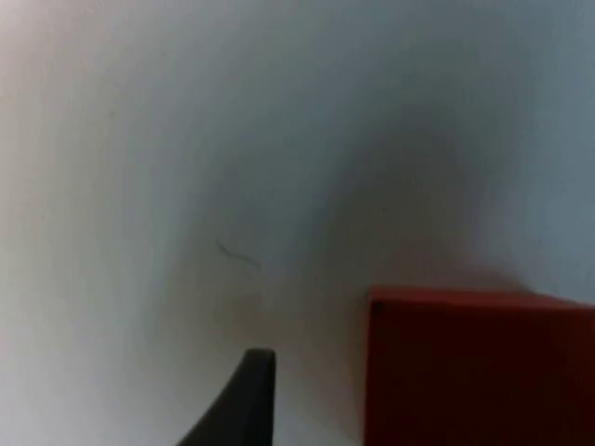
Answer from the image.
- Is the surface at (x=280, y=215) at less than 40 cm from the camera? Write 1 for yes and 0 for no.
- 1
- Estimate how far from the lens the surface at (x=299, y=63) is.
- 17.2 cm.
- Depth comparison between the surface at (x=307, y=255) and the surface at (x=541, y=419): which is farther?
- The surface at (x=307, y=255).
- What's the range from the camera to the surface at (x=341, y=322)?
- 16.8 cm.
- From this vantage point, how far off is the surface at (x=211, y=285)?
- 17.2 cm.
